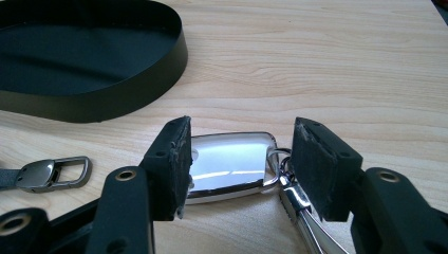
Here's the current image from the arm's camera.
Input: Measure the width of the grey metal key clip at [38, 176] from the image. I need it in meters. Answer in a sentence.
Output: Width-wise, the grey metal key clip at [38, 176] comes in at 0.020 metres.
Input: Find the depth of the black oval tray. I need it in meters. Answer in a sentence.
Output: The distance between the lens and the black oval tray is 0.238 metres.
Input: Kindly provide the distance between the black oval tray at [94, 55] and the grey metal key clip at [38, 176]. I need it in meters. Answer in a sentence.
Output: A straight line from the black oval tray at [94, 55] to the grey metal key clip at [38, 176] would be 0.143 metres long.
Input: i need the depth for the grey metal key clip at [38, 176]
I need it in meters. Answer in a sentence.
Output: The grey metal key clip at [38, 176] lies at roughly 0.144 metres from the camera.
